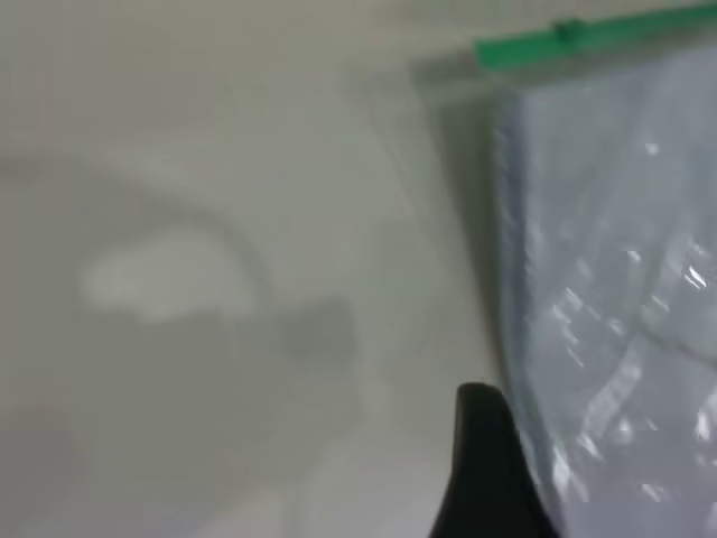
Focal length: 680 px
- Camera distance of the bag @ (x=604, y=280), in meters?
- Approximately 0.284 meters
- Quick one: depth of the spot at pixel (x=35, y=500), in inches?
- Approximately 8.1 inches
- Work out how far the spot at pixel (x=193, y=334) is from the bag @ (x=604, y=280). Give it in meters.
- Approximately 0.166 meters
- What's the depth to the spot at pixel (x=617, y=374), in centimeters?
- Approximately 29.2 centimeters
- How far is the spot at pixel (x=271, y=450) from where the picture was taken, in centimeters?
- Approximately 23.9 centimeters
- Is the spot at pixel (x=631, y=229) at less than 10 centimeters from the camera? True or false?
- False
